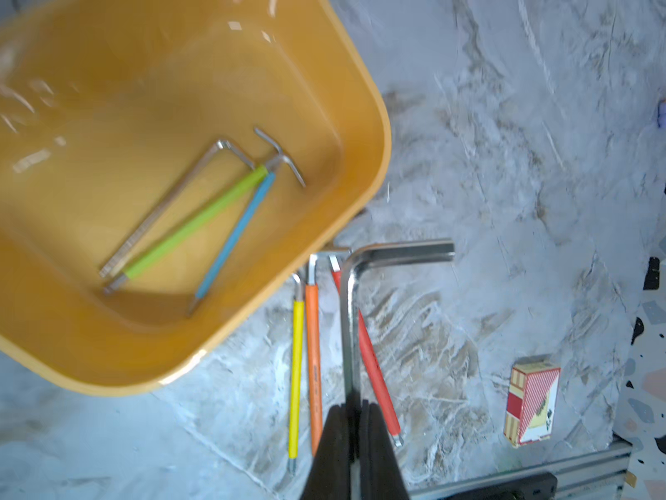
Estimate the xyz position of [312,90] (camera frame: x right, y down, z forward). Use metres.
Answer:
(-0.016, -0.121, 0.235)

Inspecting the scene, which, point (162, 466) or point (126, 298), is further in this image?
point (162, 466)

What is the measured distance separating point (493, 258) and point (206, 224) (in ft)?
0.981

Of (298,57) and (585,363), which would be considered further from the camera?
(585,363)

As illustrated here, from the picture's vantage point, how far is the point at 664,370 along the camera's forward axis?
16.81 inches

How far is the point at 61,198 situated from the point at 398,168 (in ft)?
0.832

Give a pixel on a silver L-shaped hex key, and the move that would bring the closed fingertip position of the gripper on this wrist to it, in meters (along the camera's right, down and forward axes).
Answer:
(349,329), offset (-0.003, -0.032, -0.012)

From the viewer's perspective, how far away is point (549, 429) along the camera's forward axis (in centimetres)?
34.3

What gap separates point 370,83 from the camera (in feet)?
0.597

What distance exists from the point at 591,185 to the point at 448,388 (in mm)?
316

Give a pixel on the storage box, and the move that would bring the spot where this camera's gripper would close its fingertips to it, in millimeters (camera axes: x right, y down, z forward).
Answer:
(365,143), offset (17, -128, 119)

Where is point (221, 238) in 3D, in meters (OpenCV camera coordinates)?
(-0.087, -0.008, 0.228)

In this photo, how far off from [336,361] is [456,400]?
0.544 feet

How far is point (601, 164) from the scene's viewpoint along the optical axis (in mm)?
351

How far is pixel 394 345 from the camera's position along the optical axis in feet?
0.940

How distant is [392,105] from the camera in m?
0.261

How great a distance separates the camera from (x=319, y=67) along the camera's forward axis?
0.694 feet

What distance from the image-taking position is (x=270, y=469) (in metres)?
0.261

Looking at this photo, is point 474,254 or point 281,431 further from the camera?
point 474,254
